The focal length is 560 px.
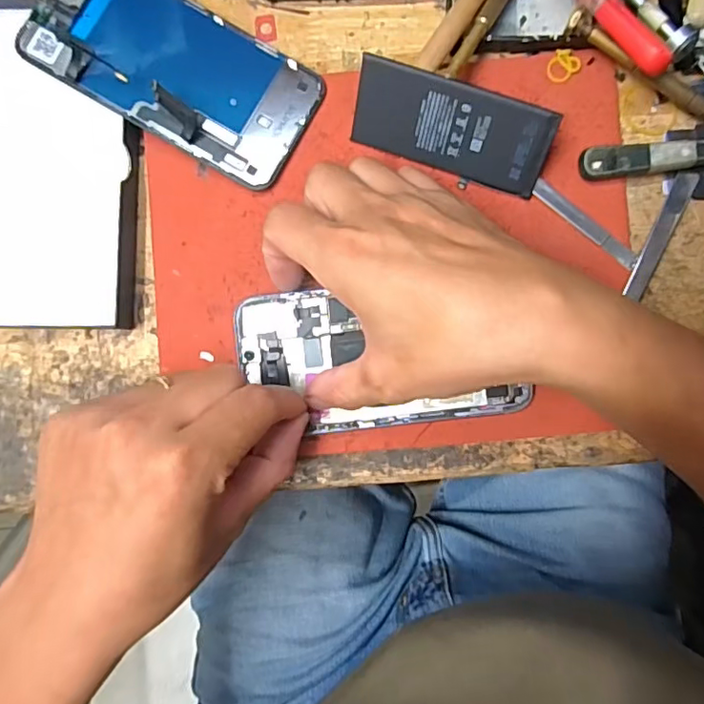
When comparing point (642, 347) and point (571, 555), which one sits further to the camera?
point (571, 555)

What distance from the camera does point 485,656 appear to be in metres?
0.327

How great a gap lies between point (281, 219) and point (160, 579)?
154 millimetres

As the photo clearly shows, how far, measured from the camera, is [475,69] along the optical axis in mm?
291

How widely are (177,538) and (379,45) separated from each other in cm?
26.4

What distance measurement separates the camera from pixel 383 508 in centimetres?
47.8

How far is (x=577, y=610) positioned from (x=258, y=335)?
0.816 ft

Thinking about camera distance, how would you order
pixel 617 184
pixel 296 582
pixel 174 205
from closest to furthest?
pixel 617 184 < pixel 174 205 < pixel 296 582

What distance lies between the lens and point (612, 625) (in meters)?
0.308

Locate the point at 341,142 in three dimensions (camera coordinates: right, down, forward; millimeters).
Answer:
(-5, -113, 299)

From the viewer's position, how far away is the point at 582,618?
12.50 inches

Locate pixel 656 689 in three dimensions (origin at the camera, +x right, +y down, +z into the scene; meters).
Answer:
(0.154, 0.170, 0.269)

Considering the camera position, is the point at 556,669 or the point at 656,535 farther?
the point at 656,535

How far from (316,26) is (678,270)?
23.7 cm

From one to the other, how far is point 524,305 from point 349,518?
0.934 feet

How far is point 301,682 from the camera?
409 mm

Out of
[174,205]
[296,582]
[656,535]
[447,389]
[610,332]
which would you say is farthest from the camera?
[656,535]

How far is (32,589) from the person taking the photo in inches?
9.25

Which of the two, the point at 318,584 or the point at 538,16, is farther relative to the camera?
the point at 318,584

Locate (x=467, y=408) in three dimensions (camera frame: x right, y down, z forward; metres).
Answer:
(0.061, 0.029, 0.286)

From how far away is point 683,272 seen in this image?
279 millimetres

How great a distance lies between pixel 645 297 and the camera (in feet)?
0.925

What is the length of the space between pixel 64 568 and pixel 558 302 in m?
0.212
